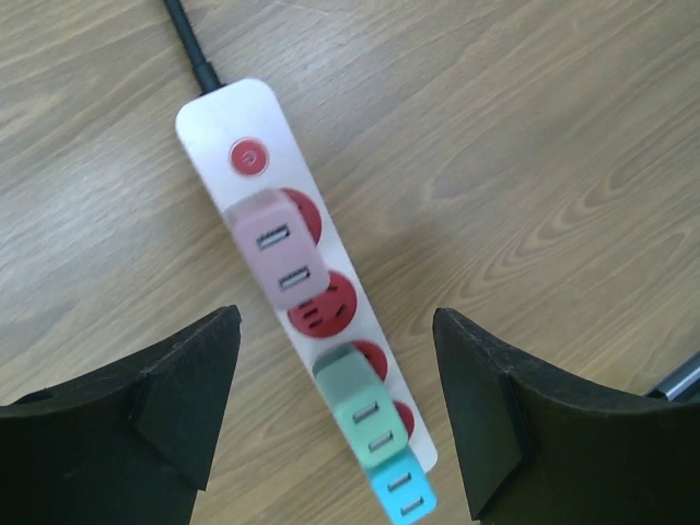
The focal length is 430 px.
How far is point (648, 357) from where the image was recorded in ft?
1.155

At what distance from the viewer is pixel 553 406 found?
6.6cm

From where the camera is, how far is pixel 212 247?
0.738 feet

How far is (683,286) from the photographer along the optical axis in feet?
1.122

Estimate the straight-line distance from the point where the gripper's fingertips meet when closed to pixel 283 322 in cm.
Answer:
7.5

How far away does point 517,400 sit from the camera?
79 mm

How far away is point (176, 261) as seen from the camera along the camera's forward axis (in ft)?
0.725

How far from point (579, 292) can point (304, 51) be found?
9.72 inches

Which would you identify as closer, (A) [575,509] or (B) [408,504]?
(A) [575,509]

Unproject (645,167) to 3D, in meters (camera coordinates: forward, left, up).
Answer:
(0.299, -0.207, 0.071)

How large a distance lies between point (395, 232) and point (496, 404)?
17.1 centimetres

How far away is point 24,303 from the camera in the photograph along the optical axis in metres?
0.205

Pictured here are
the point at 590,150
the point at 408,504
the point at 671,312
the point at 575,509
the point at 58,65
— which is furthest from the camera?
the point at 671,312

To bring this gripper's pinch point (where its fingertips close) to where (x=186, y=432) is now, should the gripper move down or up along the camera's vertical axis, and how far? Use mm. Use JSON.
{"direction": "down", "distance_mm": 24}

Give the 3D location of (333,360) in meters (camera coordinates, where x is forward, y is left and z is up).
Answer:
(0.216, 0.010, -0.046)

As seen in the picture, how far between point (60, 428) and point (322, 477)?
0.252 m

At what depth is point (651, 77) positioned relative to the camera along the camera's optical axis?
0.921 ft

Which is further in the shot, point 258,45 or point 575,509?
point 258,45

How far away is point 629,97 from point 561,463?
30.1cm

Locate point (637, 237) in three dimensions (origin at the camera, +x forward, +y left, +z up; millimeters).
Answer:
(314, -210, 23)

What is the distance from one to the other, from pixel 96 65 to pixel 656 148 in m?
0.346

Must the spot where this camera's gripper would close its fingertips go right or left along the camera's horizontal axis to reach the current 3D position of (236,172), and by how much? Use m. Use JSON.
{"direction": "left", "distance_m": 0.047}

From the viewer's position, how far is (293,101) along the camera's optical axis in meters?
0.219

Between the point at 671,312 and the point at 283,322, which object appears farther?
the point at 671,312

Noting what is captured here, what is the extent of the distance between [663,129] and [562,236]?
0.343ft

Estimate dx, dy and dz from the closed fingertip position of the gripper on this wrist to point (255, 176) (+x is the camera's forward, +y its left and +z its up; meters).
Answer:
(0.046, 0.039, 0.058)

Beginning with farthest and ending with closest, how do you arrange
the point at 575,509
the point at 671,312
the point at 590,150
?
the point at 671,312 → the point at 590,150 → the point at 575,509
